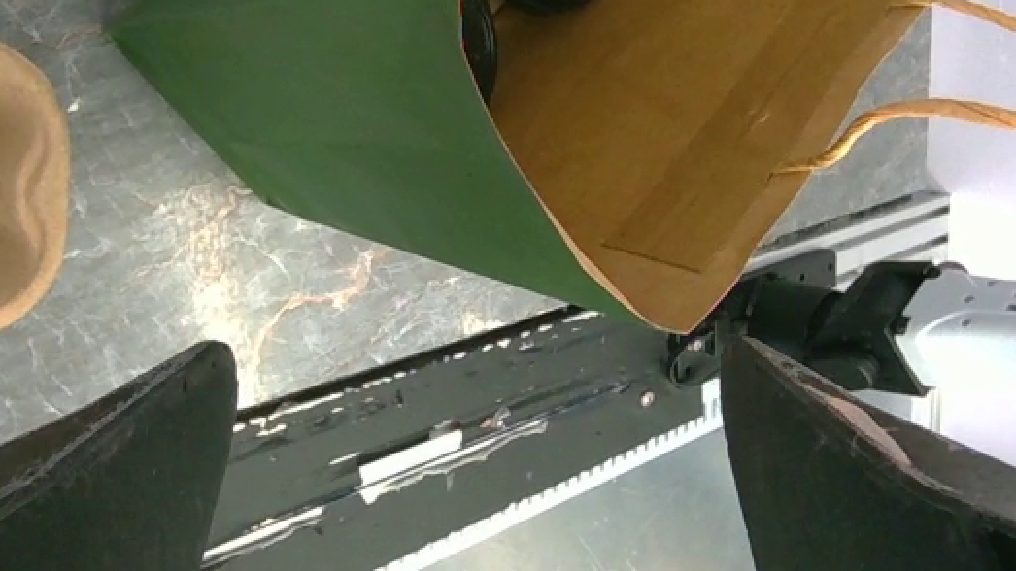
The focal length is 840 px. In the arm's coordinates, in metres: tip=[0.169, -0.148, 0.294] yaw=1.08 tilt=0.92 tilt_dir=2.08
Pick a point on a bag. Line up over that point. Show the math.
Bag: at (601, 193)
Where the gripper would land: (114, 219)
Gap right in the image ≈ 0.110 m
Gap up in the image ≈ 0.018 m
Image right, in the arm's axes = (cos(yaw), sin(yaw)) = (cos(1.08), sin(1.08)) = (0.471, 0.882)
Image up, in the arm's axes = (-sin(yaw), cos(yaw)) = (-0.882, 0.471)
Move = gap right * image right + gap up * image up = 0.110 * (0.471, 0.882) + 0.018 * (-0.882, 0.471) = (0.036, 0.105) m
Target = tip + move = (0.169, -0.148) + (0.036, 0.105) = (0.205, -0.043) m
Distance to move = sqrt(0.036^2 + 0.105^2) = 0.111 m
Already lined up (within 0.02 m)? 0.111 >= 0.02, so no
